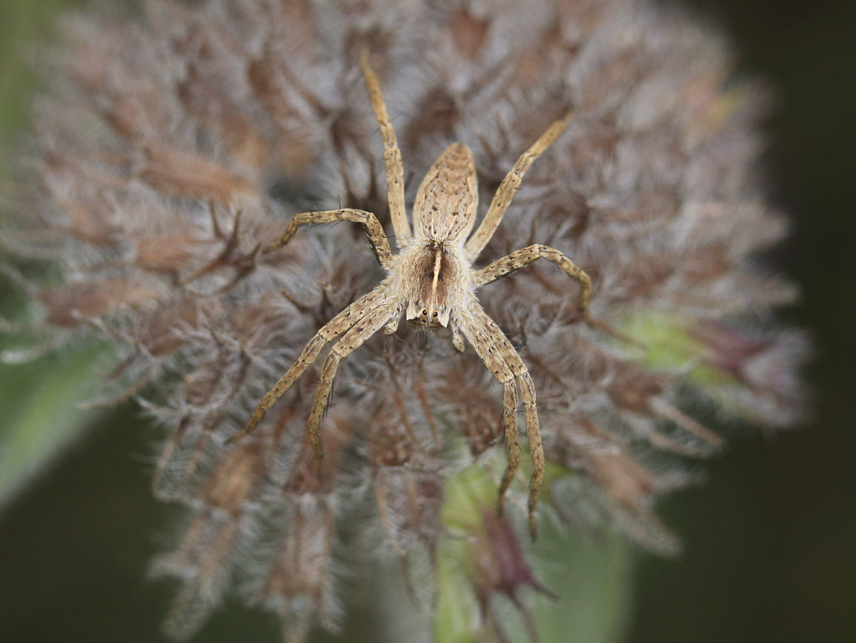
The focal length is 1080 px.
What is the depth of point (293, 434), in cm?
4.4
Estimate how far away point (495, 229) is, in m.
0.045
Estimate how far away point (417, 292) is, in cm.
4.4
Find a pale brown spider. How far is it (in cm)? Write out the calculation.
Position in the image: (438, 284)
Opposite edges: (365, 54), (499, 510)
Apparent span = √((499 - 365)² + (510 - 54)²) = 475 px
Physical span ≈ 1.9 cm
Distance = focal length × physical span / apparent span = 1080 × 1.9 / 475 = 4.3 cm
